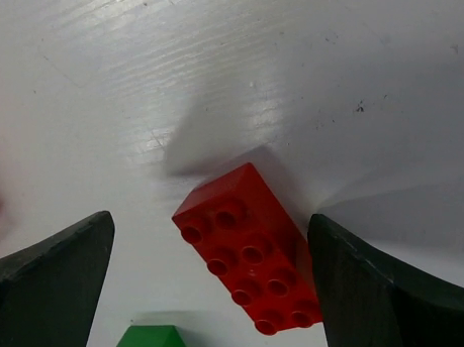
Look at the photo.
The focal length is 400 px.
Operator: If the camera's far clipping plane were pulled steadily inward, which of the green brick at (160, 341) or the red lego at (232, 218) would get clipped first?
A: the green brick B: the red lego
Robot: A
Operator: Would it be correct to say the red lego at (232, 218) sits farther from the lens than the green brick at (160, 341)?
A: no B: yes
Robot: A
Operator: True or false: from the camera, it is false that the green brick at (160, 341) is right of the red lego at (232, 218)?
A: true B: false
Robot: A
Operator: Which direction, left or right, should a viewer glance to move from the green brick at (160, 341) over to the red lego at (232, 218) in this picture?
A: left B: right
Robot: B
